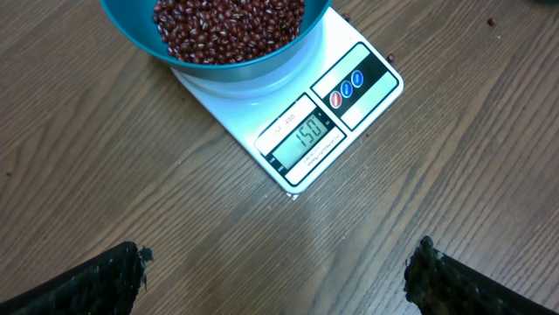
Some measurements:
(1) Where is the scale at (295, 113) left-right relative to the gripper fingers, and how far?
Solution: 14 mm right.
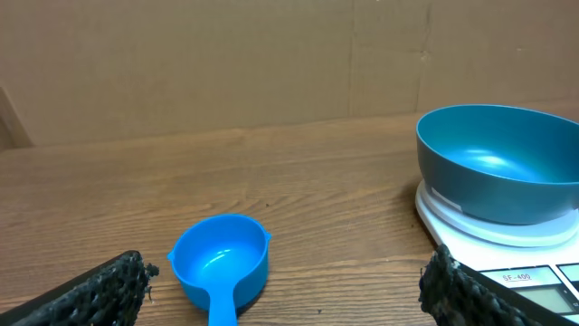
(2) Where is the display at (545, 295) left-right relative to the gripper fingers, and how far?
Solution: 206 mm right.
